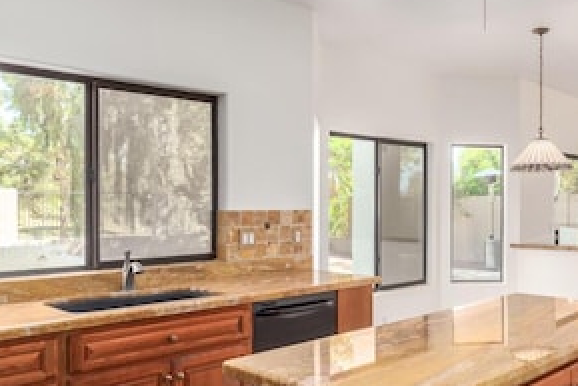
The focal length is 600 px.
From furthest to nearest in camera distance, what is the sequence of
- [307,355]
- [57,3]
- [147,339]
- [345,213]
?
[345,213] → [57,3] → [147,339] → [307,355]

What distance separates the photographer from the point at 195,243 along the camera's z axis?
12.9 ft

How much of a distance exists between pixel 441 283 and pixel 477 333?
4399mm

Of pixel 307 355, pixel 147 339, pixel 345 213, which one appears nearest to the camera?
pixel 307 355

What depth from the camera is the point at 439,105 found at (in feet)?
20.8

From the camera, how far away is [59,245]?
341 centimetres

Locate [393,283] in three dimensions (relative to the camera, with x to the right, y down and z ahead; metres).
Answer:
(1.07, 0.91, 5.96)

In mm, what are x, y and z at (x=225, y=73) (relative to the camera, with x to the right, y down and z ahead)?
(-374, -753, 3946)

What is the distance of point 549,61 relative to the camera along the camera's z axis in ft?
18.1

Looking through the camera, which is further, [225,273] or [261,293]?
[225,273]

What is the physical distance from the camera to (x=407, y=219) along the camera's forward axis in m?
6.13

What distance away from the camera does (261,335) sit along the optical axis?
10.5ft

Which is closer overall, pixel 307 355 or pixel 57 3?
pixel 307 355

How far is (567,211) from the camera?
24.4 ft

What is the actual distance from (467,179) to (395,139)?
109 cm

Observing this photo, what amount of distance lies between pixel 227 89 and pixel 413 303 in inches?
127

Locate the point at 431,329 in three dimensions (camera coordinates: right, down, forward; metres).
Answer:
(0.51, 0.48, 2.08)

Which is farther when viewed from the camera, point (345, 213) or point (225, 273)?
point (345, 213)

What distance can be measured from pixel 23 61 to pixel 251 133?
4.48 feet

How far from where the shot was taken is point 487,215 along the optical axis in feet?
21.1

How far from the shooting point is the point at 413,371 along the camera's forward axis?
1.59m

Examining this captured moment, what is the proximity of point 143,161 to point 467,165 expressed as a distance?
3.88 m

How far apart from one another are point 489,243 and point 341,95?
96.7 inches
